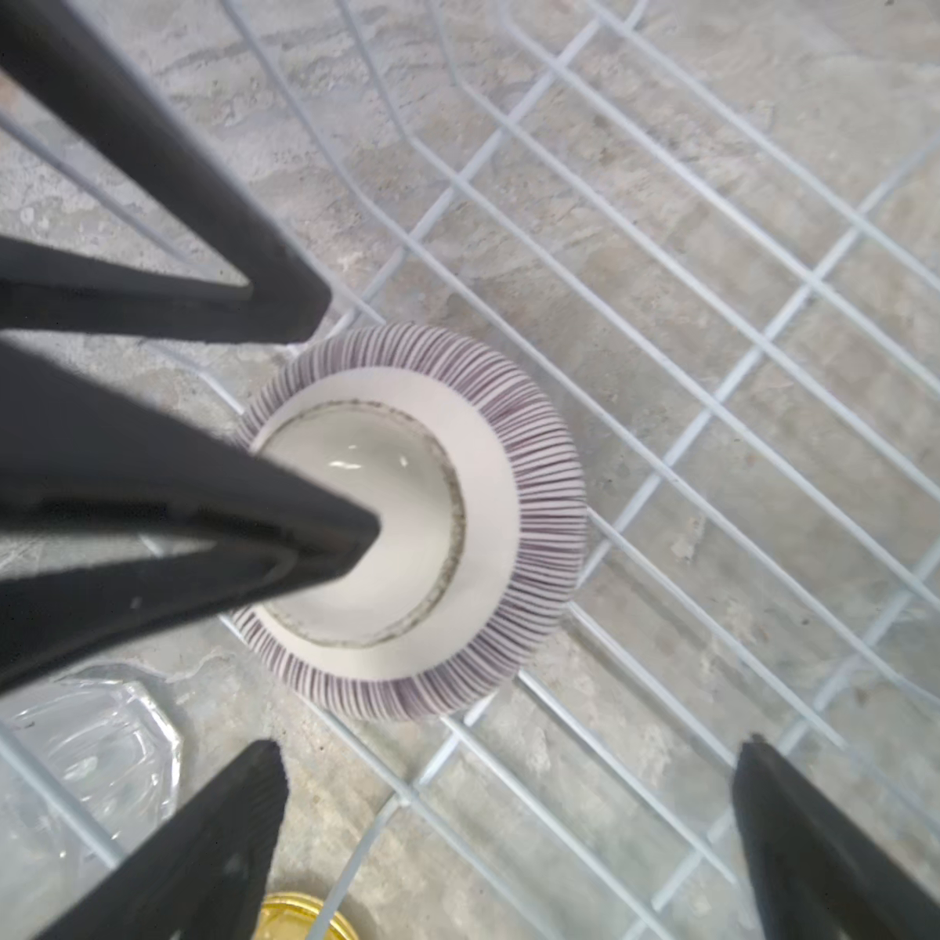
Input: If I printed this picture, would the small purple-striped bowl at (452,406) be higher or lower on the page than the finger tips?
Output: higher
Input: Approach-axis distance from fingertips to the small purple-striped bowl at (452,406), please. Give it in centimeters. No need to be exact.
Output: roughly 5 cm
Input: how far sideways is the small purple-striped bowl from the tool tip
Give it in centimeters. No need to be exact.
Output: 1 cm to the left
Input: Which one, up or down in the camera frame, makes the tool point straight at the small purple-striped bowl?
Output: up
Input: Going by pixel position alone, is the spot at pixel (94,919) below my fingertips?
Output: yes
